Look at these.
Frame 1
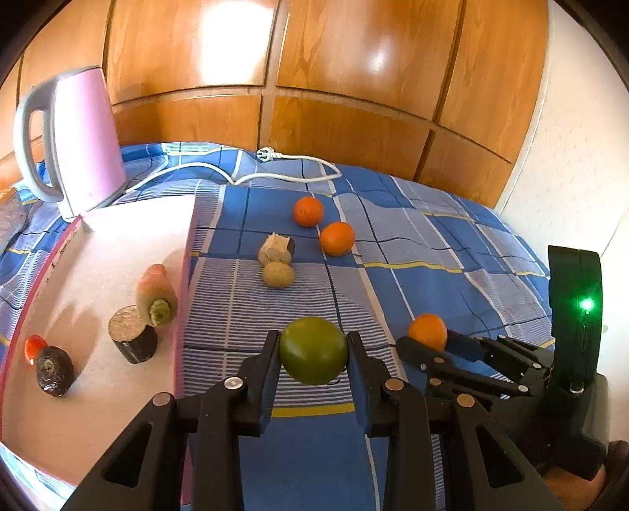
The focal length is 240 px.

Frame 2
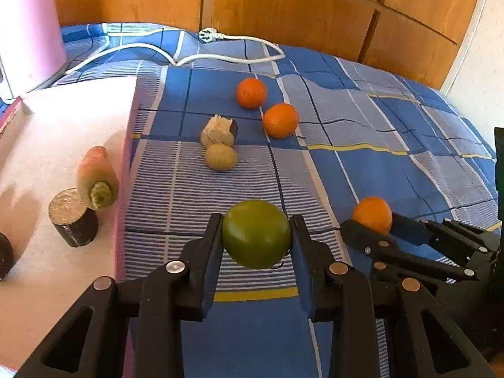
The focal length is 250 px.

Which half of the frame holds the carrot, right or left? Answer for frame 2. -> Left
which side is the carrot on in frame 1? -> Left
